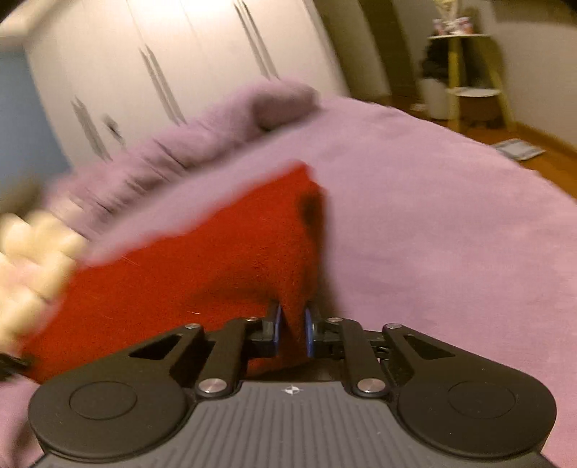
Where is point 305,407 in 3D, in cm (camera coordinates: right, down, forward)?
(0.3, 3.5, 5.0)

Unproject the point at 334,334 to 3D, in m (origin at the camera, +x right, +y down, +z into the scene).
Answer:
(0.016, 0.034, 0.096)

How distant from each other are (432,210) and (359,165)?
162 mm

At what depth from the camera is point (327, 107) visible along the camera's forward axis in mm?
817

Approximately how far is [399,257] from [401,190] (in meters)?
0.108

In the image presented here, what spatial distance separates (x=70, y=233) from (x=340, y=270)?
0.911 metres

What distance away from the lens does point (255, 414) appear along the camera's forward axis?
48 millimetres

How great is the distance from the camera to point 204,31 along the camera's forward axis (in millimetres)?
1443

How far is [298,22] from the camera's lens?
1470mm

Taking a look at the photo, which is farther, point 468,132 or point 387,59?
point 387,59

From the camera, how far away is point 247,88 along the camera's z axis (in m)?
0.706

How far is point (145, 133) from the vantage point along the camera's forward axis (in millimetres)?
1825

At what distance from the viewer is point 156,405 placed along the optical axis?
45mm

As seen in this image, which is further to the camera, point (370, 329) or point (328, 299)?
point (328, 299)

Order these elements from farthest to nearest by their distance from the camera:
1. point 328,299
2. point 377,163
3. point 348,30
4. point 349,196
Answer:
point 348,30 > point 377,163 > point 349,196 > point 328,299

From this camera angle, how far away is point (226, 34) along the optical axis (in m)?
1.484

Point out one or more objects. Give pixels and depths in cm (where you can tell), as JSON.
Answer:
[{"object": "garment", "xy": [216, 266]}, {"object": "yellow side table", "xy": [454, 78], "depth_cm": 124.6}]

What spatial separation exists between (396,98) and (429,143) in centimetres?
318.6
